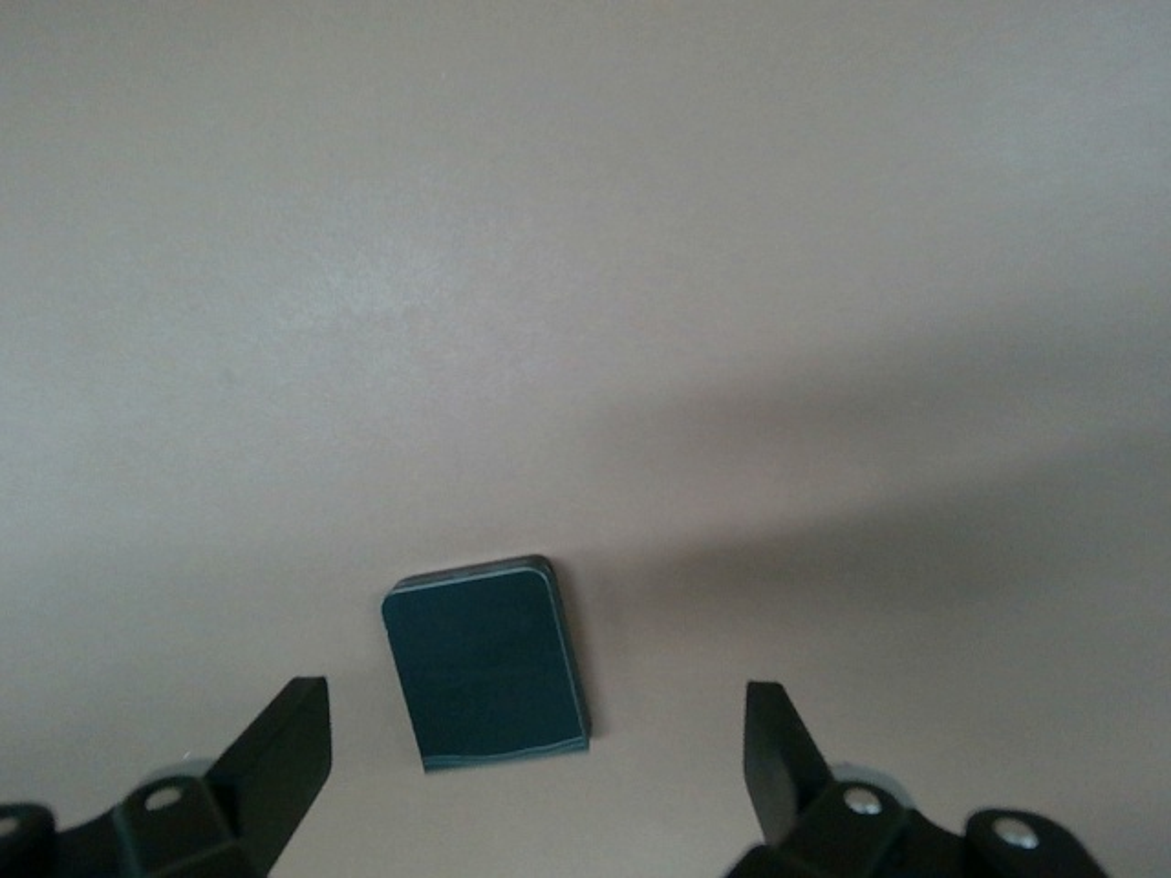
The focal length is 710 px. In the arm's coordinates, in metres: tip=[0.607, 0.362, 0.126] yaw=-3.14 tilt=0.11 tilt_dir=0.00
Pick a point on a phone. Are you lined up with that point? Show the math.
Phone: at (487, 668)
Spot straight below the gripper: (594, 550)
Gap right in the picture ≈ -0.043 m
Gap up in the picture ≈ -0.047 m
Picture right, in the arm's axes = (cos(yaw), sin(yaw)) = (cos(-3.14), sin(-3.14)) = (-1.000, -0.002)
Picture up, in the arm's axes = (-sin(yaw), cos(yaw)) = (0.002, -1.000)
Move = gap right × picture right + gap up × picture up = -0.043 × (-1.000, -0.002) + (-0.047) × (0.002, -1.000) = (0.043, 0.047) m
New position = tip + move = (0.607, 0.362) + (0.043, 0.047) = (0.650, 0.409) m
Distance to move = √(0.043² + 0.047²) = 0.064 m
Lined up (within 0.02 m)? 0.064 ≥ 0.02, so no
